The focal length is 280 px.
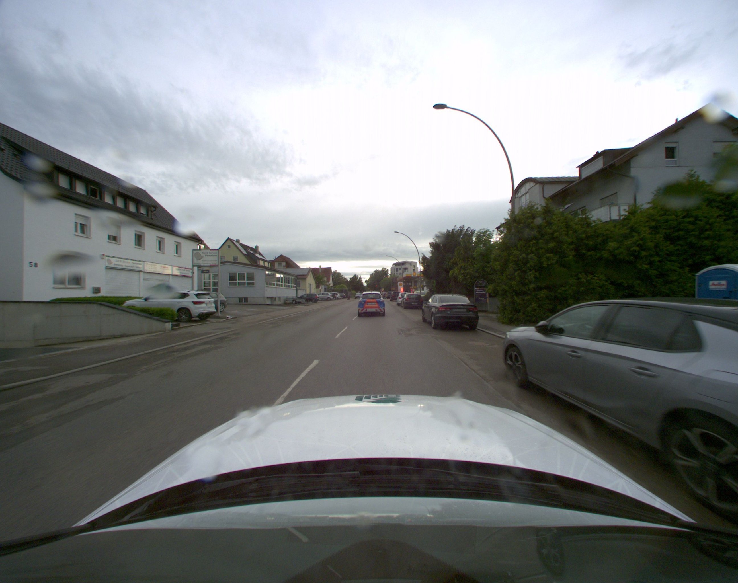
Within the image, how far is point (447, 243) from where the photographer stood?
2479cm

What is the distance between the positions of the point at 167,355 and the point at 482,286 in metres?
20.9

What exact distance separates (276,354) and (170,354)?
3.06 metres

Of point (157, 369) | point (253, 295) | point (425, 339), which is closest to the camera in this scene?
point (157, 369)

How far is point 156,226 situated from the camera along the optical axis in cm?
2308

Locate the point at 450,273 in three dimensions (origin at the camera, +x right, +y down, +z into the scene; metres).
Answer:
(6.01, -1.32, 21.89)

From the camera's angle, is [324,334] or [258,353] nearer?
[258,353]

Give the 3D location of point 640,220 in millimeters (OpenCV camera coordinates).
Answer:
(10373, -2657, 10762)

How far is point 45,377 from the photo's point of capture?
5.52 meters

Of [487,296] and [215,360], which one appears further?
[487,296]

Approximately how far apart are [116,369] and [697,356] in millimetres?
9156

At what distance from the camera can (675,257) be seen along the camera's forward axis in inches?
419

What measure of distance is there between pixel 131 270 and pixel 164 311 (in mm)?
13700

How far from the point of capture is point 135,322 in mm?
11427

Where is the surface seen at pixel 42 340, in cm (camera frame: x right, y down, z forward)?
(-1368, 206, 1141)

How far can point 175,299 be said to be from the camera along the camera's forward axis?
551 inches

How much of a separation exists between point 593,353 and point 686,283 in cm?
1131

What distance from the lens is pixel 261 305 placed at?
29509mm

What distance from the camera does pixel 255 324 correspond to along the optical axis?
1449 cm

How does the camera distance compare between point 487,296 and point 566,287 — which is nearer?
point 566,287

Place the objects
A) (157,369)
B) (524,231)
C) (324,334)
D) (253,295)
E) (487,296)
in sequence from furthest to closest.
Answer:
1. (253,295)
2. (487,296)
3. (524,231)
4. (324,334)
5. (157,369)

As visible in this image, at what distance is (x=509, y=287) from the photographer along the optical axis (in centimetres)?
1150

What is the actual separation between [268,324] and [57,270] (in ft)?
44.4
